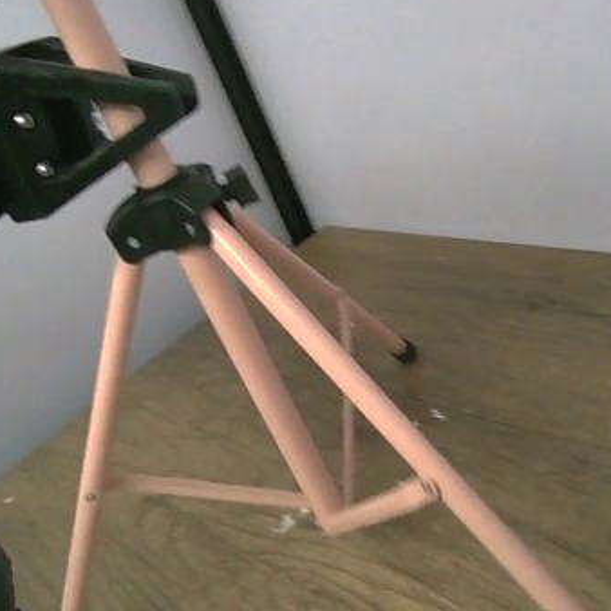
> Select true or false: in the wrist camera view, the gripper is to the left of the tripod leg seen at (129, 275).
1: true
2: false
2: false
> If I pad the canvas so the tripod leg seen at (129, 275) ends up centred, which side needs the extra padding, left or right?
1: right
2: left
2: left
